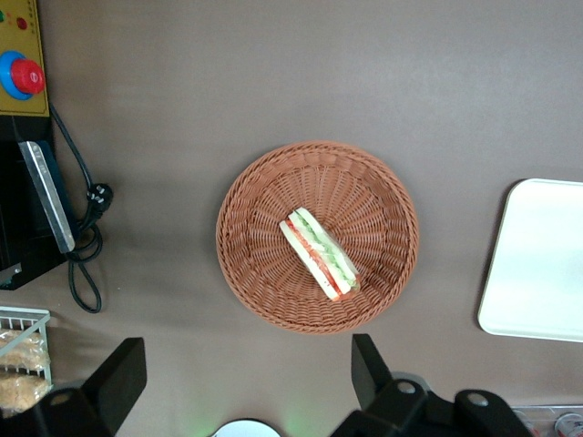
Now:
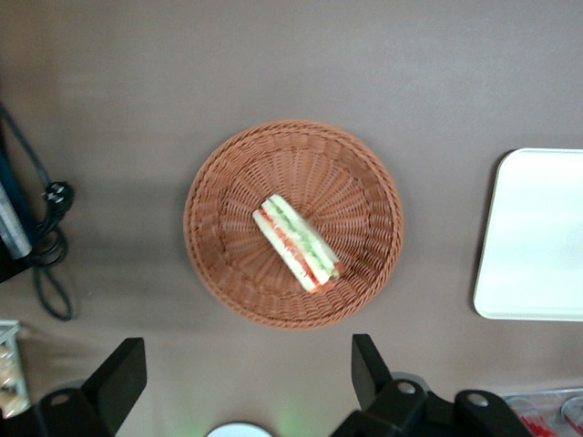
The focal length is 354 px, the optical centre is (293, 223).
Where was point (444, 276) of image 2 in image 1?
[452, 292]
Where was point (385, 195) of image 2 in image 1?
[404, 214]
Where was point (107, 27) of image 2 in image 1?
[159, 46]
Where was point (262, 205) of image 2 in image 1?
[289, 216]
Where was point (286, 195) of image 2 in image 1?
[311, 208]
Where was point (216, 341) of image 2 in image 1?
[233, 341]
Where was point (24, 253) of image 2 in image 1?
[70, 248]
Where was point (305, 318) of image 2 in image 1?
[322, 323]
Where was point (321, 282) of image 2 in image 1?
[342, 292]
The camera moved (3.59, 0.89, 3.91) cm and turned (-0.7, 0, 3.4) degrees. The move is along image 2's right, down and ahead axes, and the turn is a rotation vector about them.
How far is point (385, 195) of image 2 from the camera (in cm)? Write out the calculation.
Same point in image 1: (404, 214)
Lens distortion: small
Corrected for the turn = (404, 214) rotated by (0.7, 0, -3.4) degrees = (403, 203)
Disparity in x = 403 - 385 = 18 px
Pixels from centre = 403 - 293 = 110 px
Depth = (focal length * move right - pixels from centre * move ahead) / disparity = (354 * 3.59 - 110 * 3.91) / 18 = (1270.86 - 430.1) / 18 = 840.76 / 18 = 46.7 cm
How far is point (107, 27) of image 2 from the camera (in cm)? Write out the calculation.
Same point in image 1: (159, 46)
Lens distortion: small
Corrected for the turn = (159, 46) rotated by (0.7, 0, -3.4) degrees = (148, 49)
Disparity in x = 148 - 107 = 41 px
Pixels from centre = 148 - 293 = -145 px
Depth = (focal length * move right - pixels from centre * move ahead) / disparity = (354 * 3.59 - (-145) * 3.91) / 41 = (1270.86 - (-566.95)) / 41 = 1837.81 / 41 = 44.8 cm
